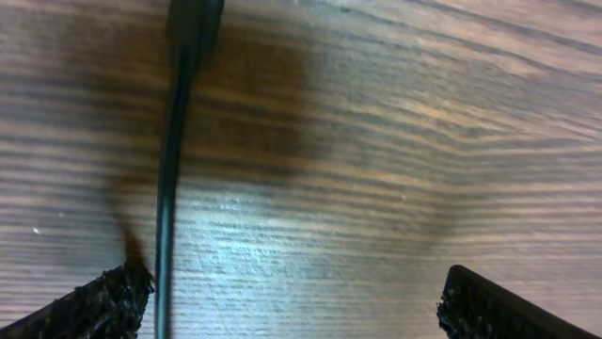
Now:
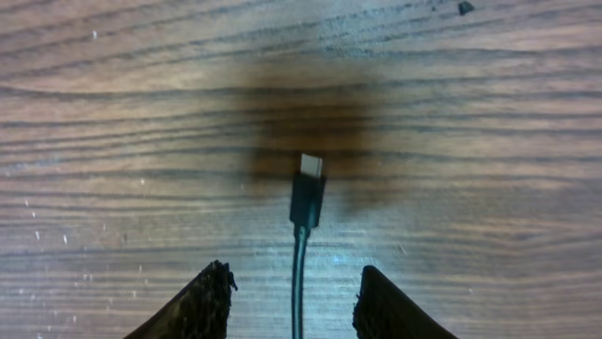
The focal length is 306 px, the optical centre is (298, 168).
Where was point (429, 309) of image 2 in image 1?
[352, 217]
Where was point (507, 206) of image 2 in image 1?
[469, 88]
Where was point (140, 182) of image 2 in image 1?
out of view
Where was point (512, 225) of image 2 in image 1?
[468, 116]
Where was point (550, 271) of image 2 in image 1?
[490, 181]
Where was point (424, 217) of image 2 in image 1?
[371, 86]
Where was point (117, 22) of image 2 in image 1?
out of view
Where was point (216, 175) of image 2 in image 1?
out of view
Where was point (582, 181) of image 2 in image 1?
[551, 70]
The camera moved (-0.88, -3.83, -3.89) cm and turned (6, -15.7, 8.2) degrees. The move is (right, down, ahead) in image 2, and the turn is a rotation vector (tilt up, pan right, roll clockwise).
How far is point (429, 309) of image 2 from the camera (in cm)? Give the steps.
In image 1: (352, 217)
Lens distortion: small
Without the rotation = (352, 217) rotated by (-6, 15.7, -8.2) degrees = (458, 241)
Shift in y = 241 − 309 = -68 px
Pixels from centre = 241 − 168 = 73 px
Depth = (focal length × move down − pixels from centre × move ahead) / shift = (306 × (-3.83) − 73 × (-3.89)) / (-68) = (-1171.98 − (-283.97)) / (-68) = -888.01 / (-68) = 13.1 cm
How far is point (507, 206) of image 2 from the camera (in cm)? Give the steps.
In image 1: (469, 88)
Lens distortion: small
Without the rotation = (469, 88) rotated by (-6, 15.7, -8.2) degrees = (580, 73)
Shift in y = 73 − 206 = -133 px
Pixels from centre = 73 − 168 = -95 px
Depth = (focal length × move down − pixels from centre × move ahead) / shift = (306 × (-3.83) − (-95) × (-3.89)) / (-133) = (-1171.98 − 369.55) / (-133) = -1541.53 / (-133) = 11.6 cm
